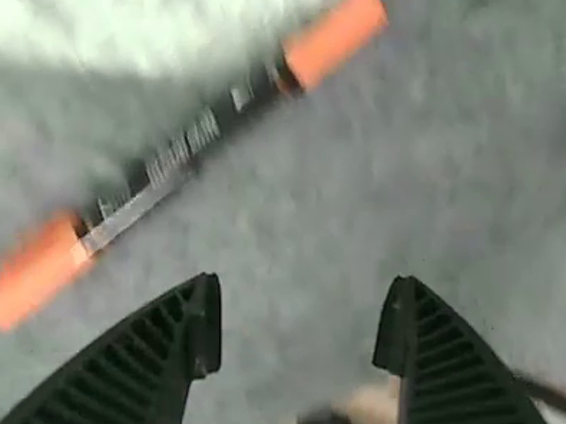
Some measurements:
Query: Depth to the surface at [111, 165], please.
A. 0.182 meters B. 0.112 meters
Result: A. 0.182 meters
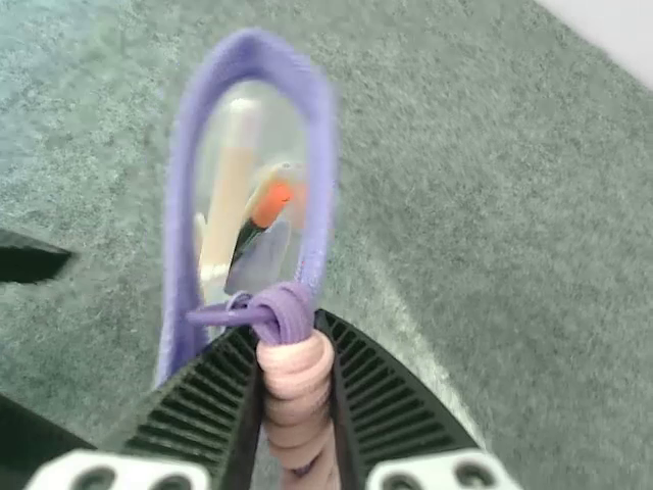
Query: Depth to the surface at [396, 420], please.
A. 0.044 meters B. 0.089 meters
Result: B. 0.089 meters
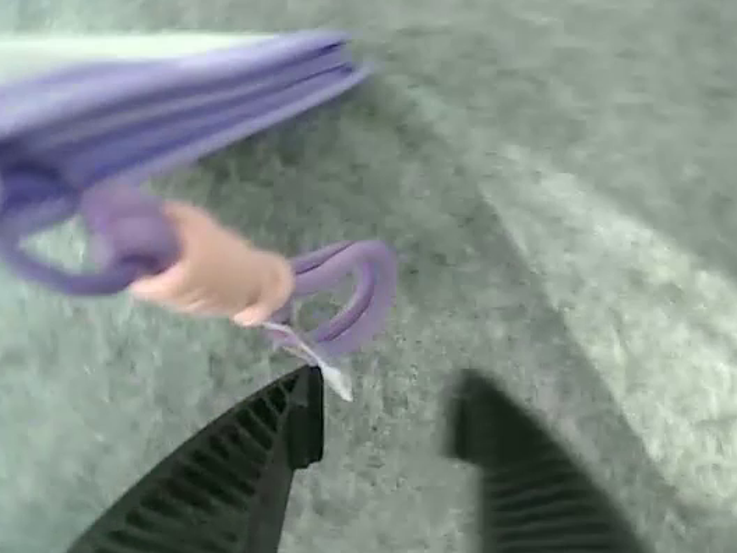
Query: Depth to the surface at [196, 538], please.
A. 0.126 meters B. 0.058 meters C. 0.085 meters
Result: C. 0.085 meters
